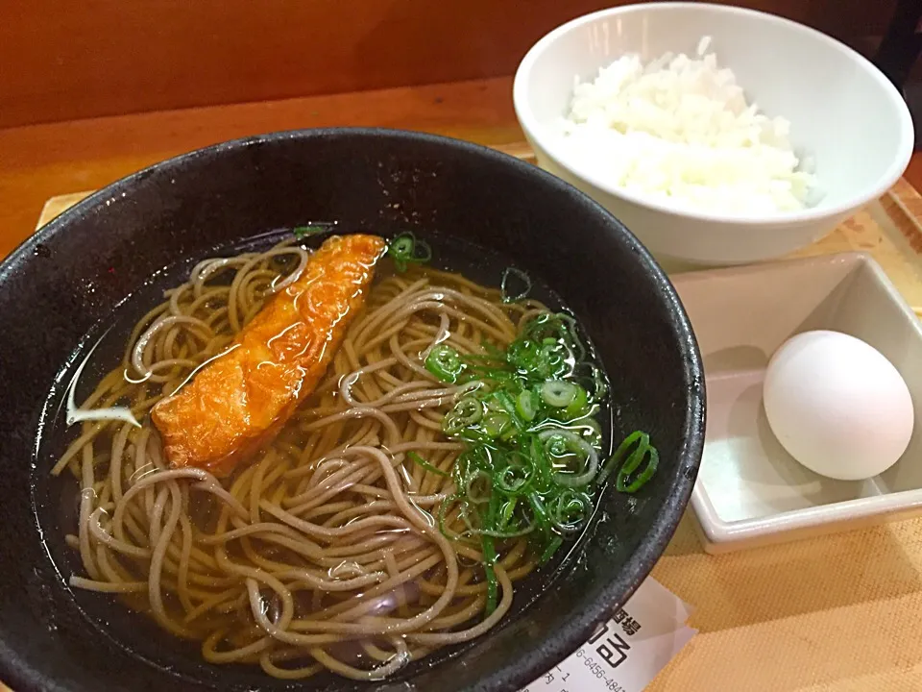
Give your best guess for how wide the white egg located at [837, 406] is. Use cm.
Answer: 4.1 centimeters
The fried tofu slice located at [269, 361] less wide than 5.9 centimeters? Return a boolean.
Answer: true
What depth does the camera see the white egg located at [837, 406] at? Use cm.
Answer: 30.4 centimeters
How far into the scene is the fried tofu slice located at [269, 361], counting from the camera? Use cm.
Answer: 31.0 centimeters
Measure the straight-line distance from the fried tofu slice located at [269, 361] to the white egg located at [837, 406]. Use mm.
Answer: 171 millimeters
